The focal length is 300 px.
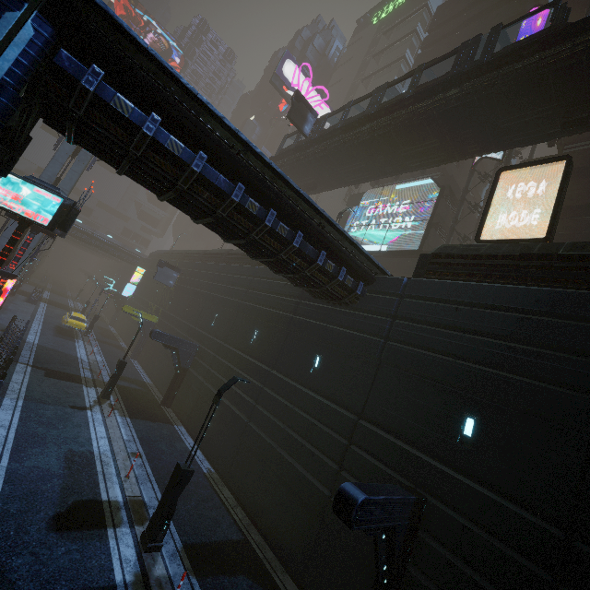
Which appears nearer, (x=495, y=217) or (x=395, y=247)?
(x=395, y=247)

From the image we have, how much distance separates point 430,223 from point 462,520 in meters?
22.5

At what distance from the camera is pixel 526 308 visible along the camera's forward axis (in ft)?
29.1

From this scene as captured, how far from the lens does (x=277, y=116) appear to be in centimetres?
7712

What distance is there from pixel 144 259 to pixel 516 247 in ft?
171

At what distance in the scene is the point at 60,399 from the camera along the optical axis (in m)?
16.0

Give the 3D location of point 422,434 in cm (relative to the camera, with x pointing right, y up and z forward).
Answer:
(415, -454, 959)

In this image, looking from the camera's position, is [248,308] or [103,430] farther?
[248,308]

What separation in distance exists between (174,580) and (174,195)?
1118 centimetres

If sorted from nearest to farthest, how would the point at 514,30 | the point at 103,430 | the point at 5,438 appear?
the point at 5,438
the point at 103,430
the point at 514,30

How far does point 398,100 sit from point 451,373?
56.5 ft

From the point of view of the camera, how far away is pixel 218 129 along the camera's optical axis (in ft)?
27.6

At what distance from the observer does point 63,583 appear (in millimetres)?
7148

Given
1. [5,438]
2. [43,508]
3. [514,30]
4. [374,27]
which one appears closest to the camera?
[43,508]

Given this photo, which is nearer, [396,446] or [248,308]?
[396,446]

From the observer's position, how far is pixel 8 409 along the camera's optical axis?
13.1 m

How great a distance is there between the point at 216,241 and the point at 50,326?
47503 mm

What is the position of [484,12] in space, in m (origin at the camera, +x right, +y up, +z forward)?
(21.31, 31.79, 33.19)

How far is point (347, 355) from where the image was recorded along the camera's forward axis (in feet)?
42.6

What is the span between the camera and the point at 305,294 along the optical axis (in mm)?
16391

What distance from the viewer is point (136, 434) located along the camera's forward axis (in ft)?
51.8

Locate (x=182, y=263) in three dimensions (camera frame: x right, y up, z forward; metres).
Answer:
(-13.22, 3.72, 34.53)

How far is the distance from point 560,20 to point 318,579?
24.8 metres
